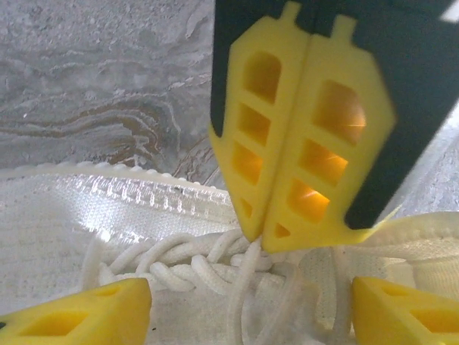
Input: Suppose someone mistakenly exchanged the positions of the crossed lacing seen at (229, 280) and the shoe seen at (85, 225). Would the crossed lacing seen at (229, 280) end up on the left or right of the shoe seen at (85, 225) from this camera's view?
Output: left
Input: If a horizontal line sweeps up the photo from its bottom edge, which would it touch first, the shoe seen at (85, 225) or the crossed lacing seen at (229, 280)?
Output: the crossed lacing
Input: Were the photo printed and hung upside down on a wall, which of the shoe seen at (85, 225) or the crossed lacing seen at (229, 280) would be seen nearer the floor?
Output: the shoe
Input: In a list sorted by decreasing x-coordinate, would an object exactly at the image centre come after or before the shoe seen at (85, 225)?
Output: before
